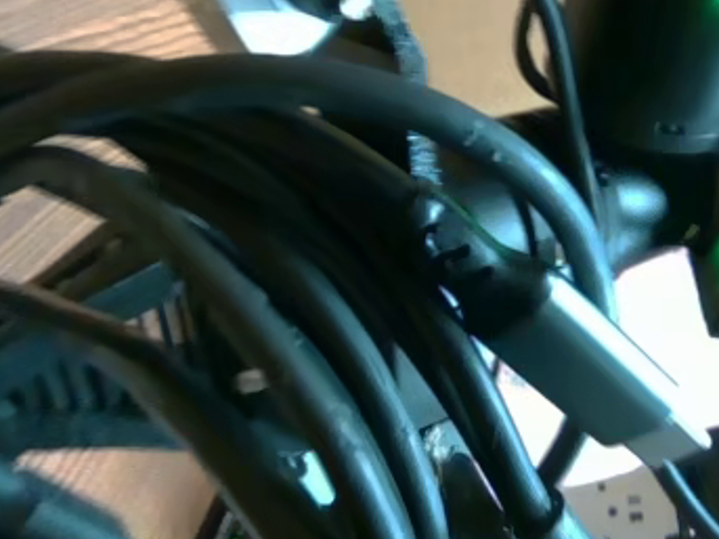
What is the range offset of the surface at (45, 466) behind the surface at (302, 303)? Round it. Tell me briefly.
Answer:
The surface at (45, 466) sits deeper in the scene than the surface at (302, 303), by 31 centimeters.
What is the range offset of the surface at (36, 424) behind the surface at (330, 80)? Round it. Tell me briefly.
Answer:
The surface at (36, 424) sits deeper in the scene than the surface at (330, 80), by 6 centimeters.
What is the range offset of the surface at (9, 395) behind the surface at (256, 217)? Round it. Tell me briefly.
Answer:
The surface at (9, 395) sits deeper in the scene than the surface at (256, 217), by 5 centimeters.
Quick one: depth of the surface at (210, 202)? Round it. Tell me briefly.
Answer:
Relative to the camera, the surface at (210, 202) sits at a depth of 9 centimeters.
